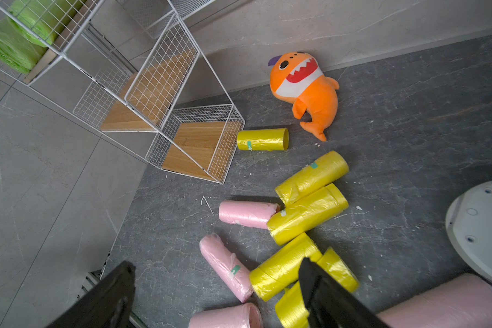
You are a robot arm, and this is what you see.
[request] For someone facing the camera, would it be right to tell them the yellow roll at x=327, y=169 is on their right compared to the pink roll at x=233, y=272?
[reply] No
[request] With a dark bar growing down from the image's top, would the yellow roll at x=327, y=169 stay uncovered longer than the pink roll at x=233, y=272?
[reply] No
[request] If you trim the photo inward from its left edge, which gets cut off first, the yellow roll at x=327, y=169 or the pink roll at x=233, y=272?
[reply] The pink roll
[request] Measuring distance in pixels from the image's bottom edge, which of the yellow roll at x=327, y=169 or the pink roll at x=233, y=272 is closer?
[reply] The pink roll
